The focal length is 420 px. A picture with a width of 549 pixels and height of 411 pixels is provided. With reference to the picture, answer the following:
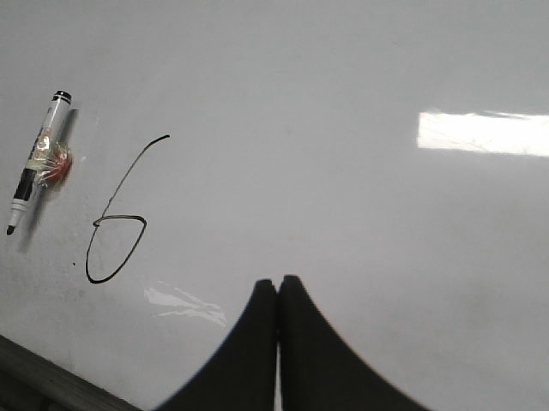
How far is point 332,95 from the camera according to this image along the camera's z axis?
296 millimetres

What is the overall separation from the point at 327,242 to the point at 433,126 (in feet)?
0.32

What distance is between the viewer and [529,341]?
20.1 centimetres

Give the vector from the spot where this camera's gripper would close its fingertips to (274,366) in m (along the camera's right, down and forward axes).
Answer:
(-0.001, -0.001, -0.040)

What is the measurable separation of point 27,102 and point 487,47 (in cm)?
44.9

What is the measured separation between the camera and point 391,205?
0.25 m

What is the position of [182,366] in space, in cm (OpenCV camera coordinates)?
(-6.2, 11.1, 27.6)

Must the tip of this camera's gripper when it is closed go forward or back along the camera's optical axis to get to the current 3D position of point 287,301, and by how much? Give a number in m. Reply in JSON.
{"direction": "back", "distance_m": 0.020}

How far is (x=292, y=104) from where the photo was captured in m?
0.31

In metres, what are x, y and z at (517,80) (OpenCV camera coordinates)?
(0.138, -0.067, 0.244)

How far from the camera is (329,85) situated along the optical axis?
0.30m

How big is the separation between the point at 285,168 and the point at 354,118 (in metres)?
0.06

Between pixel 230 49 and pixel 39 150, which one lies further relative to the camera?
pixel 39 150

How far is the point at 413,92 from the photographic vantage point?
0.27 meters

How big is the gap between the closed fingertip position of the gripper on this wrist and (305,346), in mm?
38

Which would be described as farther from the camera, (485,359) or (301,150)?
(301,150)

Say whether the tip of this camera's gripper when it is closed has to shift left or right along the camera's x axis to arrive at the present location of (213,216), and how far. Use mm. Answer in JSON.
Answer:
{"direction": "left", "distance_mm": 48}

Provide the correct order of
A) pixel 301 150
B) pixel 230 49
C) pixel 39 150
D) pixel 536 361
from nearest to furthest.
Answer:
pixel 536 361
pixel 301 150
pixel 230 49
pixel 39 150

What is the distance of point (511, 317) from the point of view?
20.8cm

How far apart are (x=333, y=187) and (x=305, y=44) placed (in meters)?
0.12

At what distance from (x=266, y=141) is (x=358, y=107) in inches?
2.76

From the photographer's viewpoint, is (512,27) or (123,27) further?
(123,27)

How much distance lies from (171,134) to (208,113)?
0.123 feet

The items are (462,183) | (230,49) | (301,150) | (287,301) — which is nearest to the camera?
(287,301)

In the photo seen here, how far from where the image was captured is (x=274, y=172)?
0.30 meters

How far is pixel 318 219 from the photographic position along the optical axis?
0.885 ft

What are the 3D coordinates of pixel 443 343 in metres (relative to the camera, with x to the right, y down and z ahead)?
(0.085, 0.075, 0.216)
